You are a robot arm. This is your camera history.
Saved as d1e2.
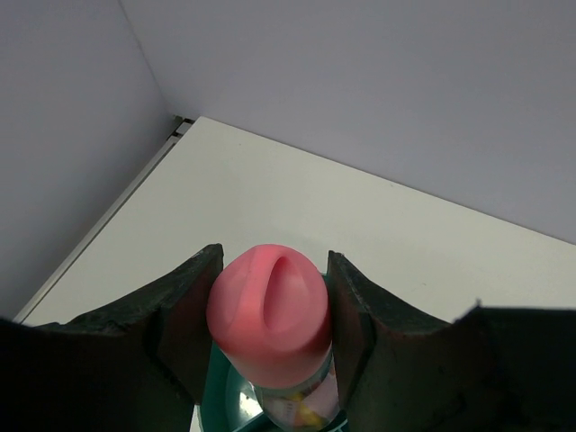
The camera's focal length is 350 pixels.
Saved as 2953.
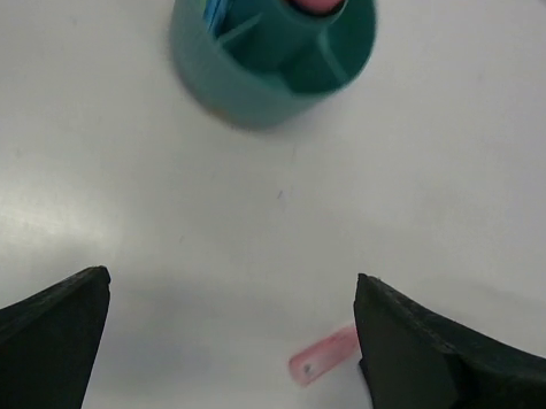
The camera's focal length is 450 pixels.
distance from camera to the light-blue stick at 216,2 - 34.9 cm.
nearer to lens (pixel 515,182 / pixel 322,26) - Pixel 322,26.
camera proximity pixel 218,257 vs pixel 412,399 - Pixel 412,399.
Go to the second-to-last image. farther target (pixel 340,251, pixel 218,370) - Pixel 340,251.
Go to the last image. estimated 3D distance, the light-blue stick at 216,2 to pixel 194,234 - 18.3 cm.
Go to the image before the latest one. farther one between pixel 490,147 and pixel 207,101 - Pixel 207,101.
